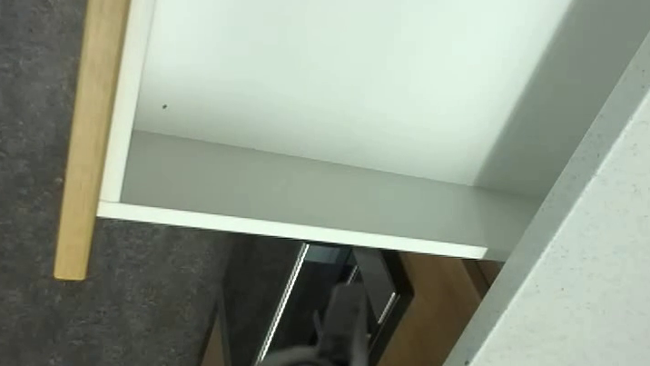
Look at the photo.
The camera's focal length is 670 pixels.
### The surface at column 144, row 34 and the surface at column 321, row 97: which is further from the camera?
the surface at column 321, row 97

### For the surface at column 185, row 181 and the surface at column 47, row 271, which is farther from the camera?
the surface at column 47, row 271

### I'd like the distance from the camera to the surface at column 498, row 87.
approximately 56 centimeters

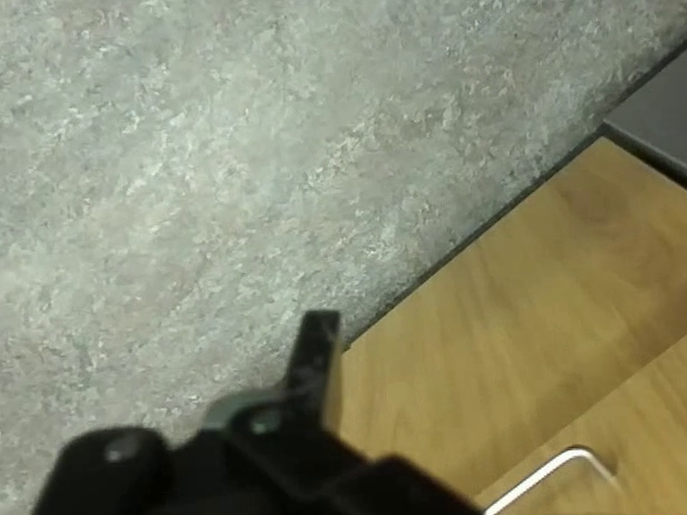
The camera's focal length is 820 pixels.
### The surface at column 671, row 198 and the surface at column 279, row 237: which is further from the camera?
the surface at column 279, row 237

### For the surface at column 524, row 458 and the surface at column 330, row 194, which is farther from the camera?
the surface at column 330, row 194

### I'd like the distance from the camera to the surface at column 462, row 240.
approximately 123 centimeters

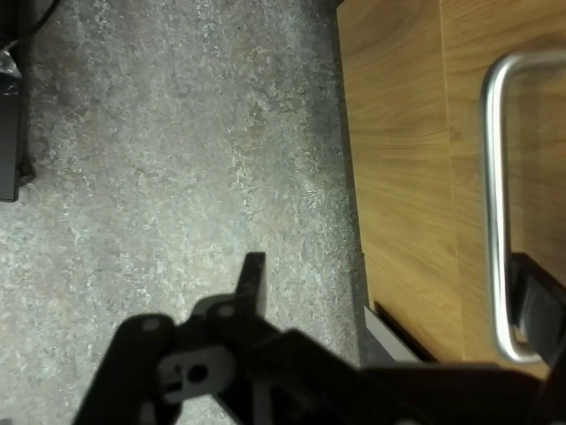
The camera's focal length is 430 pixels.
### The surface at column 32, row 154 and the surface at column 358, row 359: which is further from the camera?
the surface at column 358, row 359

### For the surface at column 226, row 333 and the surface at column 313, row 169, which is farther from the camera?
the surface at column 313, row 169

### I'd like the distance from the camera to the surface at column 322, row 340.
approximately 99 centimeters

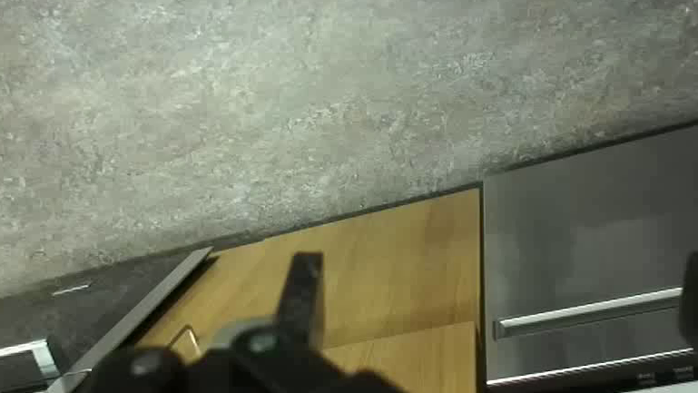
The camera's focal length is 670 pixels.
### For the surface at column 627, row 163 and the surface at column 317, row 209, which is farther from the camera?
the surface at column 317, row 209

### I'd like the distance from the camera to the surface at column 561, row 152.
approximately 133 centimeters

